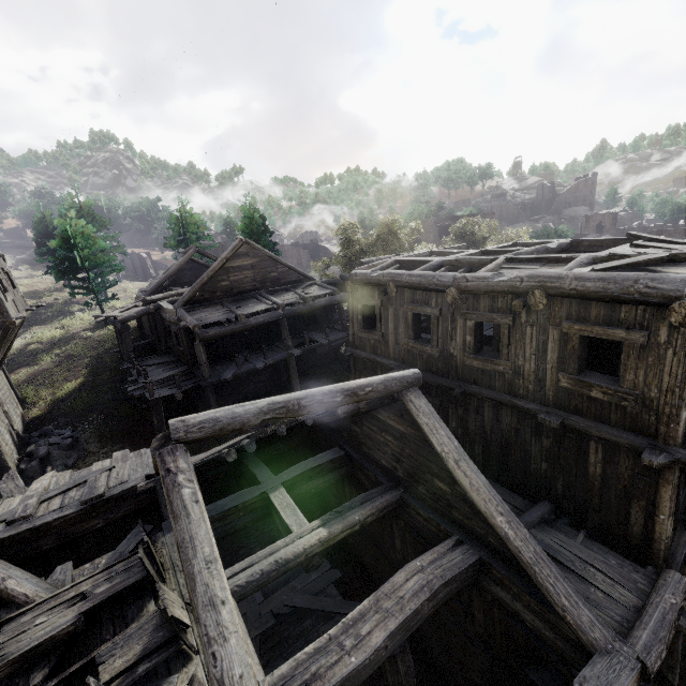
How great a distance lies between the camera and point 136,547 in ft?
22.9

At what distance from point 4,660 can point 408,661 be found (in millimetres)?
6078

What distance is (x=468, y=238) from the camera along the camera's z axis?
92.5 feet

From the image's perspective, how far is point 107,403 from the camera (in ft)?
65.0

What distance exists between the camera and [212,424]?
5574mm

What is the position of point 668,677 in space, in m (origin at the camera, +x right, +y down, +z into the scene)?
(6.11, 6.29, 6.44)

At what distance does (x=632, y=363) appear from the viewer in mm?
6168

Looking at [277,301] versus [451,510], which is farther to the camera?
[277,301]

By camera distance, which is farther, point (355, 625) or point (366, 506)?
point (366, 506)

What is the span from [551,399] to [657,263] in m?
3.55

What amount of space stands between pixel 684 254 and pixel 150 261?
63593 mm

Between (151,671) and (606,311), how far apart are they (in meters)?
9.31

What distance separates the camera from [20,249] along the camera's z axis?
76312 millimetres

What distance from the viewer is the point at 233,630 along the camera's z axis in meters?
4.01

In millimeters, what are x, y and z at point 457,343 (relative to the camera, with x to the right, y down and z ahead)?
(3086, 14, 9273)

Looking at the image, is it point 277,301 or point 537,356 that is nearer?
point 537,356

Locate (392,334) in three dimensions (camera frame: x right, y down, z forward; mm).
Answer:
(1636, -264, 11258)

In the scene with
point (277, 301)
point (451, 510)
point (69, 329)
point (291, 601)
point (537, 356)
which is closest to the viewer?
point (451, 510)

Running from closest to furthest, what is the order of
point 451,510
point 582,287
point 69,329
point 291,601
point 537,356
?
1. point 582,287
2. point 451,510
3. point 537,356
4. point 291,601
5. point 69,329

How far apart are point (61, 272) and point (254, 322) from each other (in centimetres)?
2255

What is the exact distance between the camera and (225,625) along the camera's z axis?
400 cm

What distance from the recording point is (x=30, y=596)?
5961mm

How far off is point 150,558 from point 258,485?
2724 mm
